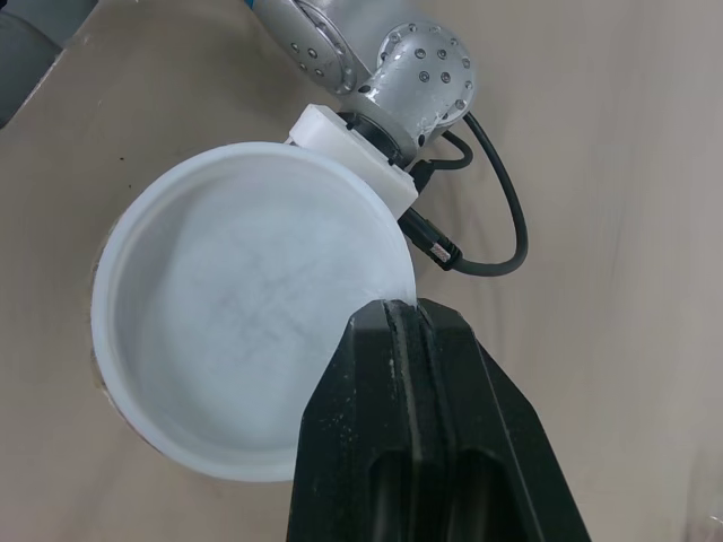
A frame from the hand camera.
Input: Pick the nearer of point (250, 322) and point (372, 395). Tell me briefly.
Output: point (372, 395)
